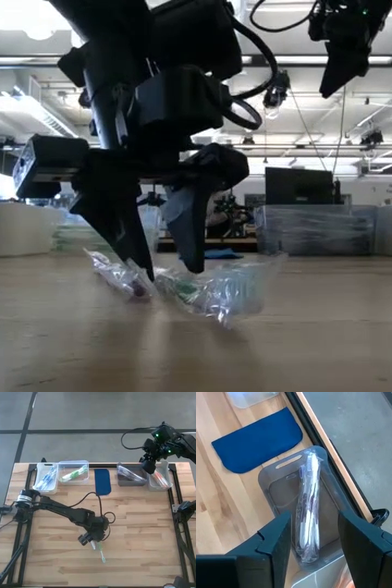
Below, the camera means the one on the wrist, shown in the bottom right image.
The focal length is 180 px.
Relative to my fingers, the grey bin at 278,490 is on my left.
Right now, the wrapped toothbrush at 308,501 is 9.0 in from the gripper tips.
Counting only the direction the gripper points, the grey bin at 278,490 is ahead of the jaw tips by 10.4 in.
